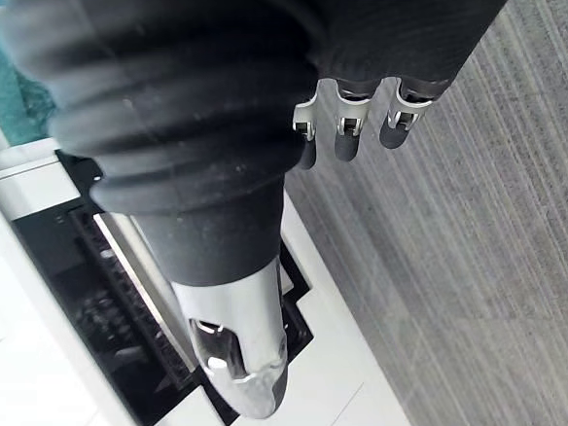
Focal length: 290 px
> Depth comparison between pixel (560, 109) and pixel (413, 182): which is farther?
pixel (413, 182)
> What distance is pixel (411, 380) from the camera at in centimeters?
109.1 cm
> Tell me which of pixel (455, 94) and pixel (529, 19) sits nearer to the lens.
pixel (529, 19)
